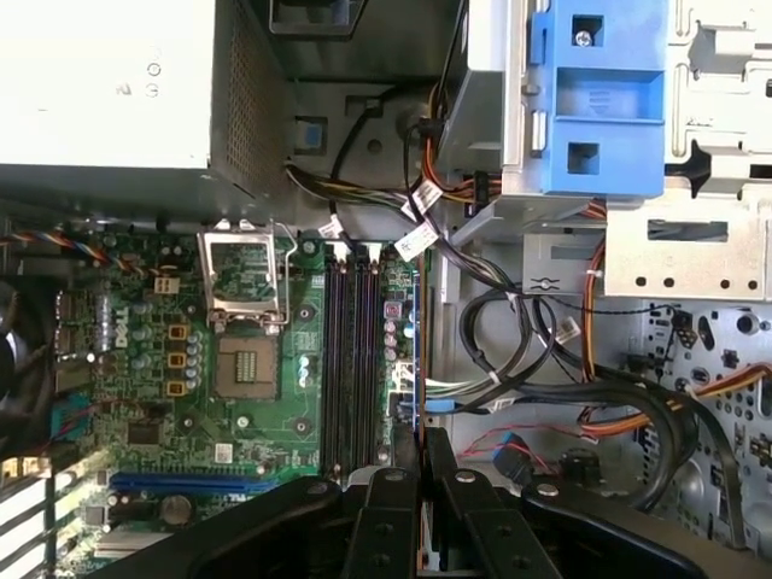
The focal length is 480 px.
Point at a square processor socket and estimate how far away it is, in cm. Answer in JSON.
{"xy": [247, 361], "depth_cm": 31.5}
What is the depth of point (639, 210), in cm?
16.9
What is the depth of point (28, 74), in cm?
17.1
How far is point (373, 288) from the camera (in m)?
0.31
